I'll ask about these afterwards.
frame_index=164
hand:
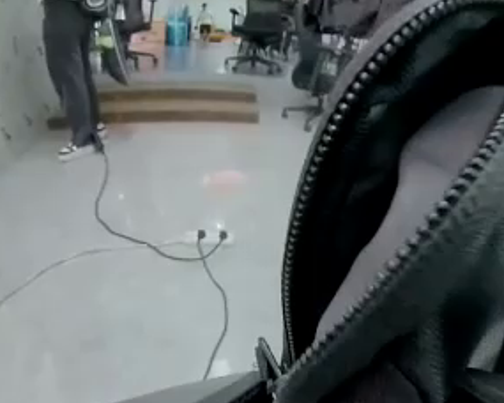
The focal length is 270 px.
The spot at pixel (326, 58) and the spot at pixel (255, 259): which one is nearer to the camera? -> spot at pixel (255, 259)
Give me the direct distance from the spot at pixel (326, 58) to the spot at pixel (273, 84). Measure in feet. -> 3.0
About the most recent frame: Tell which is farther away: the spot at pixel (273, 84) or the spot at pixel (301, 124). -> spot at pixel (273, 84)
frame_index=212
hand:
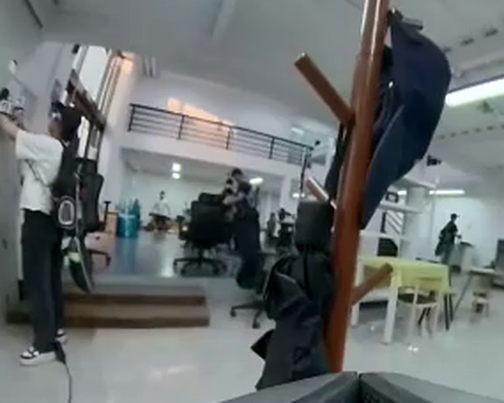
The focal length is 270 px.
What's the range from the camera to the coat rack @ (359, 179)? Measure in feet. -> 0.9
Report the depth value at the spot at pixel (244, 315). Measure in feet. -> 8.7
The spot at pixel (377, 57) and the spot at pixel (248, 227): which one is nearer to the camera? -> spot at pixel (377, 57)
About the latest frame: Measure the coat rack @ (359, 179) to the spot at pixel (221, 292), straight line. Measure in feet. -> 10.2
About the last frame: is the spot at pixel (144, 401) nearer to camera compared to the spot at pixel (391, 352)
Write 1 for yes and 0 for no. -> 1
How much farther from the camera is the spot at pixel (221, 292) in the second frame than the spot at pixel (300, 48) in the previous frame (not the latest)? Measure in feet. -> 3.1
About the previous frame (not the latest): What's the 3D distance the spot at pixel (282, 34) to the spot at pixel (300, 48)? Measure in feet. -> 3.0
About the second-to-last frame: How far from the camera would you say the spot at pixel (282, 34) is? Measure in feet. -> 9.5
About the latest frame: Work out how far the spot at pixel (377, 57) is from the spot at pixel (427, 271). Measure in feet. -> 7.8
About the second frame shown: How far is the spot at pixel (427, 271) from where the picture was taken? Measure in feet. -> 6.6
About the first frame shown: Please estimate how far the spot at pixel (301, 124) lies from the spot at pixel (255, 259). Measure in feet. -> 5.4
